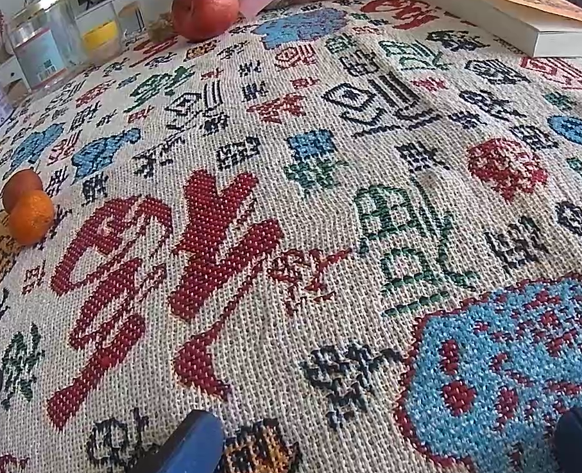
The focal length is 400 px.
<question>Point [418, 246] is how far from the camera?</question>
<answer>Approximately 5.4 in.</answer>
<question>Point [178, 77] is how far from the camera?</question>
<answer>Approximately 12.0 in.</answer>
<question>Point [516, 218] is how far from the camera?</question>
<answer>Approximately 5.4 in.</answer>
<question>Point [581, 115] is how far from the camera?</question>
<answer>Approximately 7.1 in.</answer>
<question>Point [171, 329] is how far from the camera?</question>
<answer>Approximately 5.5 in.</answer>
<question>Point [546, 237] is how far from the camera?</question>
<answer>Approximately 5.0 in.</answer>
